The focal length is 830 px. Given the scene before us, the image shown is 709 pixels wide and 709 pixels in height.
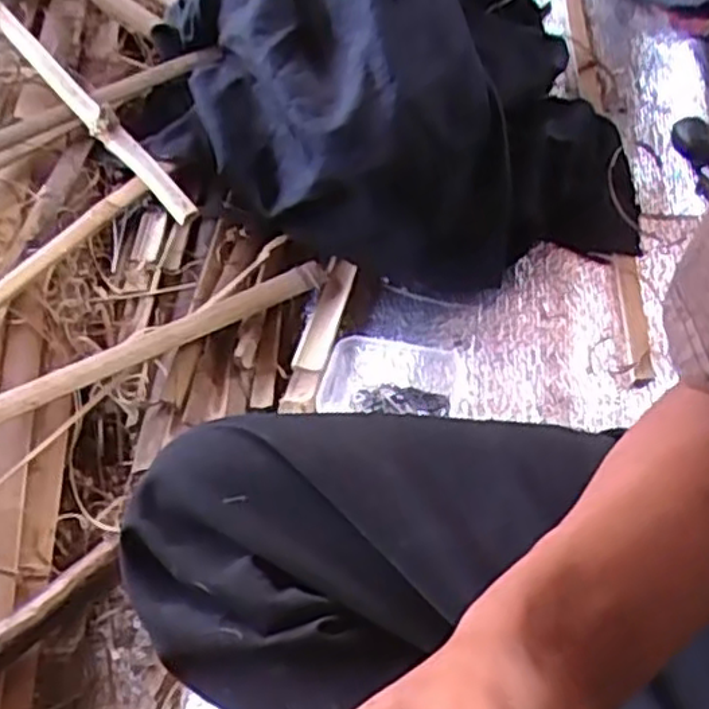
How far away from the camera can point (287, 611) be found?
445mm

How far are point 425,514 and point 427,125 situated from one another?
325mm

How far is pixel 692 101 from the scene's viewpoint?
33.35 inches

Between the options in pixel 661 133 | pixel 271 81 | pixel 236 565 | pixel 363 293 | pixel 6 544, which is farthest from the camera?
pixel 661 133

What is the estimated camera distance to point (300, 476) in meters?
0.483

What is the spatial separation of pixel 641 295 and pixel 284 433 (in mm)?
369

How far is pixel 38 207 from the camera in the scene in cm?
71.6

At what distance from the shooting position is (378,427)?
528 mm

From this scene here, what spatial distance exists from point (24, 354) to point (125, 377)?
0.307ft

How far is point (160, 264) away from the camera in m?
0.722

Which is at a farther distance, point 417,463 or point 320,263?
point 320,263

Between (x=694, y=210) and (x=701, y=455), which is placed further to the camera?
(x=694, y=210)

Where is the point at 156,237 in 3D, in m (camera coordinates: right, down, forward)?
(-0.172, -0.101, 0.734)

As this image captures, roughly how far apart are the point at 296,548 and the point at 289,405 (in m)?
0.216

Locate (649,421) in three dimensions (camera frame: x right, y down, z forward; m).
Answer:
(0.134, 0.031, 0.370)

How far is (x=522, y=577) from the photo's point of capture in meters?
0.273

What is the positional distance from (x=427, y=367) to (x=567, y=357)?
0.118 metres

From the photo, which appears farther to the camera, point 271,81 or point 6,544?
point 271,81

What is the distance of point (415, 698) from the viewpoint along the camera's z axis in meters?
0.212

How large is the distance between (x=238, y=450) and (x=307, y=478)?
4.5 centimetres

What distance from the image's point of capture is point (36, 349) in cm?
68.4

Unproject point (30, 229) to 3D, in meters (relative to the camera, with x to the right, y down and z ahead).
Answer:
(-0.269, -0.103, 0.704)

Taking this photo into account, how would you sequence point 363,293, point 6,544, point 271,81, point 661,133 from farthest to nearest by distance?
point 661,133
point 363,293
point 271,81
point 6,544
